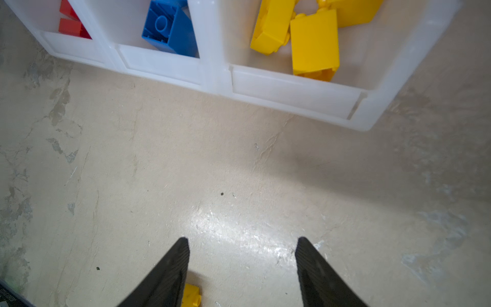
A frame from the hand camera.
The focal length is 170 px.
1. Which way, right or left, should the view swing so the shot moves off the yellow lego @ (271, 35) and onto the blue lego @ (167, 30)?
Left
2. If a line-scan sensor read this frame column by column starting from the right edge, which would it capture first, the yellow lego @ (271, 35) or the blue lego @ (167, 30)?
The yellow lego
